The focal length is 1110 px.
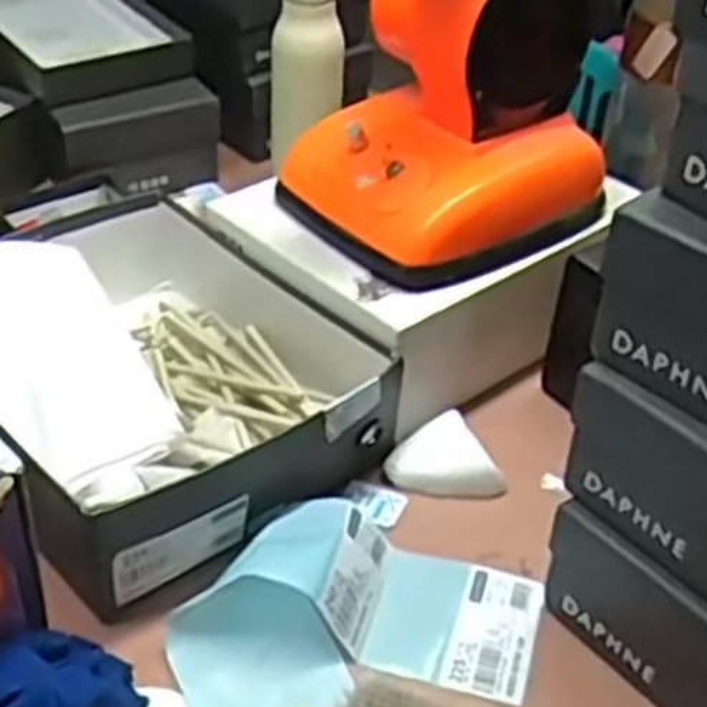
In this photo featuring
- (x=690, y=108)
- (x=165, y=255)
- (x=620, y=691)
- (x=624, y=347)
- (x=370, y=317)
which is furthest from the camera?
(x=165, y=255)

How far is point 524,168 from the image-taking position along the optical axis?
0.795m

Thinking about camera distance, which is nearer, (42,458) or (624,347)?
(624,347)

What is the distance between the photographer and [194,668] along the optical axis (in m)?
0.654

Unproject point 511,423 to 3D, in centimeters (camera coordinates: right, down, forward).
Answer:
(12.4, 5.5, 87.7)

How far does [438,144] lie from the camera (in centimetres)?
81.7

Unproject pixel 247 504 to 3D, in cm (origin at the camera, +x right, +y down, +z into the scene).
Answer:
(-6.9, 9.7, 71.2)

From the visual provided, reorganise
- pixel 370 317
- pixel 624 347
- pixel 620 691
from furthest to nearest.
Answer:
pixel 370 317
pixel 620 691
pixel 624 347

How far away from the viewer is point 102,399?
74.2cm

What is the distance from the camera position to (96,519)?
25.22 inches

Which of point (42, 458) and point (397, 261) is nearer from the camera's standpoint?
point (42, 458)

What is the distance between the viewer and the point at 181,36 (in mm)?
1105

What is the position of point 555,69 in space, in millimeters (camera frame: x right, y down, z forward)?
(145, -203, 821)

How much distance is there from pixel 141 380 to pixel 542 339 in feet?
1.009

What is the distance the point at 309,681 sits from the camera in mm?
668

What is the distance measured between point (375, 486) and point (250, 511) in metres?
0.105

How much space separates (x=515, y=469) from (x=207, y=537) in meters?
0.279

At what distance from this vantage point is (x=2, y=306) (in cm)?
79.7

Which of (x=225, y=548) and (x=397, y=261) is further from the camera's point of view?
(x=397, y=261)

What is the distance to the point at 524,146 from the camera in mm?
818

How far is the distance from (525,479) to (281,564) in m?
0.259

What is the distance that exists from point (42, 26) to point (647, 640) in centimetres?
89.1

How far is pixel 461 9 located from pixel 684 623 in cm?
42.3
